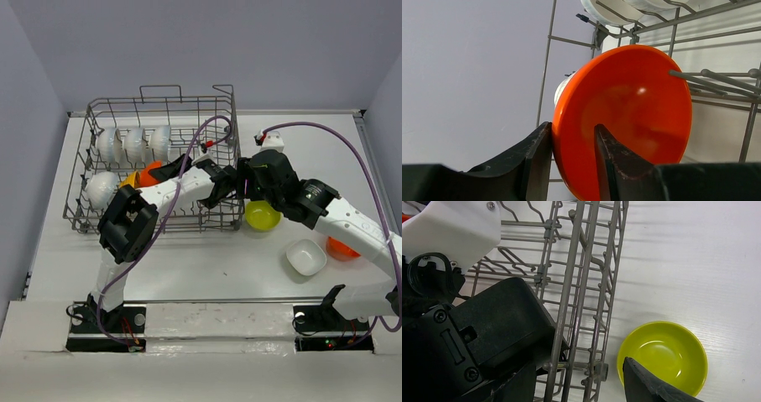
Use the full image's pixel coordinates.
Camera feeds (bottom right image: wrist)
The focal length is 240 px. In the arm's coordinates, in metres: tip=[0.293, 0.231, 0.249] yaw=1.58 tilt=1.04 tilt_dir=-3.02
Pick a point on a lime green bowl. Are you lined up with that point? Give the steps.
Lime green bowl: pixel (665, 358)
Going straight down, the gripper lands at: (611, 367)
Offset right in the picture ≈ 0.078 m
Offset up in the picture ≈ 0.013 m
Picture right, in the arm's axes = (cos(yaw), sin(yaw)) = (cos(1.58), sin(1.58)) = (-0.009, 1.000)
Picture up, in the arm's axes = (-sin(yaw), cos(yaw)) = (-1.000, -0.009)
Move = offset right · picture right + offset up · picture up = 0.078 · (-0.009, 1.000) + 0.013 · (-1.000, -0.009) = (-0.014, 0.078) m
Target = tip + move = (0.293, 0.231) + (-0.014, 0.078) = (0.279, 0.309) m
Distance to move = √((-0.014)² + 0.078²) = 0.079 m
Lined up (within 0.02 m)? 0.079 ≥ 0.02, so no
